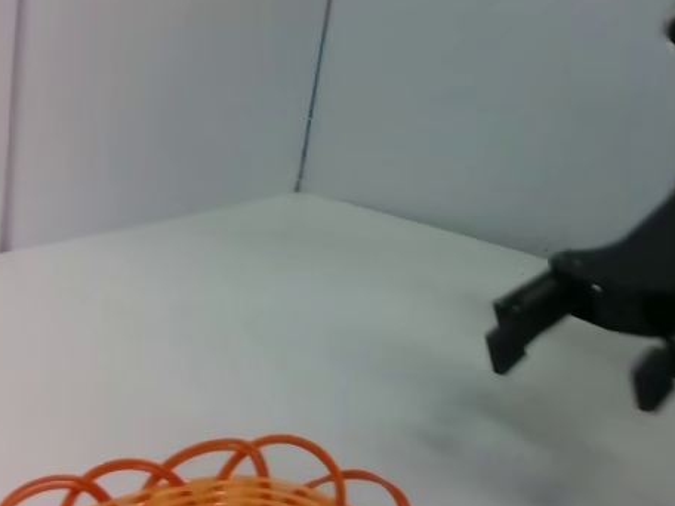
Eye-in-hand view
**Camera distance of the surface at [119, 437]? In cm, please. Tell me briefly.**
39.3 centimeters, roughly.

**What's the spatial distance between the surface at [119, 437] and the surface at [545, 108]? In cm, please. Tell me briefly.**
Looks like 52.4 centimeters.

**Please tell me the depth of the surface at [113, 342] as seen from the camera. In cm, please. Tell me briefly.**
The surface at [113, 342] sits about 48.7 centimeters away.

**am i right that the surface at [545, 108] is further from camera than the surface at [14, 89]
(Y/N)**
Y

